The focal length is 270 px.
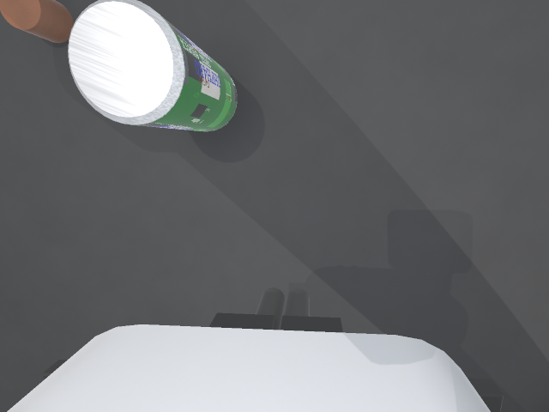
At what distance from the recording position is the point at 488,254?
0.888ft

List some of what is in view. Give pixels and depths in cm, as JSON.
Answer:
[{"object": "cylinder", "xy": [39, 18], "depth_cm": 24.7}, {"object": "can", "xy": [147, 69], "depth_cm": 15.6}]

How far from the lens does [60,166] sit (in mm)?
313

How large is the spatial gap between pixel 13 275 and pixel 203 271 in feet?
0.759

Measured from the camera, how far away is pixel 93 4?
15.3 centimetres

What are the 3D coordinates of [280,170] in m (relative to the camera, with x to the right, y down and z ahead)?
(0.008, -0.037, 0.281)

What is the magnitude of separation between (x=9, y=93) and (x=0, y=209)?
128 millimetres

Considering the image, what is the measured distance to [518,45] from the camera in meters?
0.223

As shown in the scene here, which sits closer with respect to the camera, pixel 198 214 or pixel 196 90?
pixel 196 90

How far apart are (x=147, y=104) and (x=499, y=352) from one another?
0.441 metres

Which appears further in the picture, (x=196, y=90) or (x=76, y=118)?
(x=76, y=118)

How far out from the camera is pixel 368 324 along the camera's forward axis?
1.016 feet

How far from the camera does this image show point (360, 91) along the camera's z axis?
0.252 metres

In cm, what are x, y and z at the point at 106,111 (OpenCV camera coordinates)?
(-9.4, -5.4, 16.5)

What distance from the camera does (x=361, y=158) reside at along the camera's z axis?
0.266 m

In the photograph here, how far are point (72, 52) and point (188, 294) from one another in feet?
0.843

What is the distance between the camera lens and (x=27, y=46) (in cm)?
28.7
